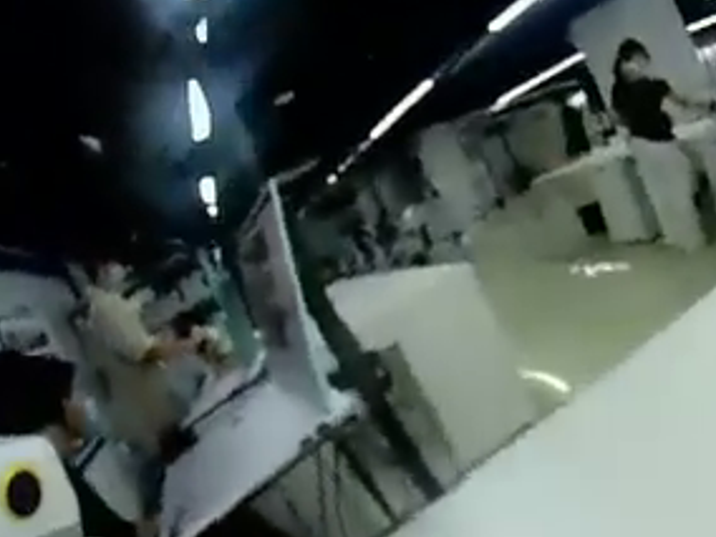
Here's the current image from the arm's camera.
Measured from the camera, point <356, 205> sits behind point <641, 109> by 2.20 meters.
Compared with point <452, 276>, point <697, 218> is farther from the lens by 0.97 meters.
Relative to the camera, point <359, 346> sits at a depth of 0.70 meters.
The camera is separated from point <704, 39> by 3.66 meters.
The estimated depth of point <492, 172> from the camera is 5.12 meters.
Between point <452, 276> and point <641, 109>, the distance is 2.05 meters.
